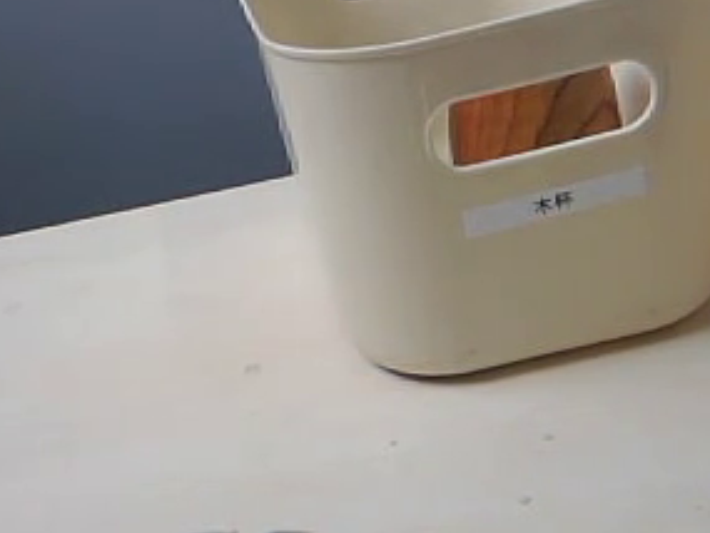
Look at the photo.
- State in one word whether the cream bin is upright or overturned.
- Upright
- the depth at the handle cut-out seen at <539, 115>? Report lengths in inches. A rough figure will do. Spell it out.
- twenty-three inches
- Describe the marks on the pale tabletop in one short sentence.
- The pale surface has a few small, scattered darker specks.
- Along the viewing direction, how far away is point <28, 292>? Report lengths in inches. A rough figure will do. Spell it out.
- twenty-six inches
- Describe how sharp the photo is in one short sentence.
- The photo is somewhat soft and low in resolution, with slightly blurry details.
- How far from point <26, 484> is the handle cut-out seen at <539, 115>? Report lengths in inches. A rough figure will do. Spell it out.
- eleven inches
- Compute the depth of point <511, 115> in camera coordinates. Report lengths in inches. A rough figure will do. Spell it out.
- twenty-three inches
